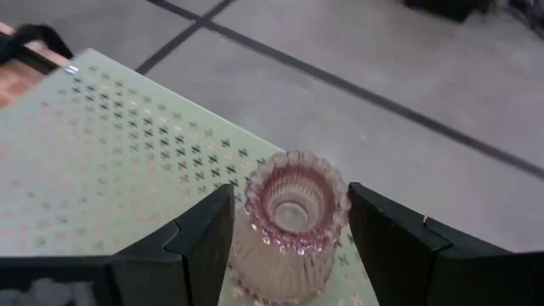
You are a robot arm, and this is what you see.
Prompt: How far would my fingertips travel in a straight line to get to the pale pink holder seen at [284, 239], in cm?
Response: ~1.8 centimeters

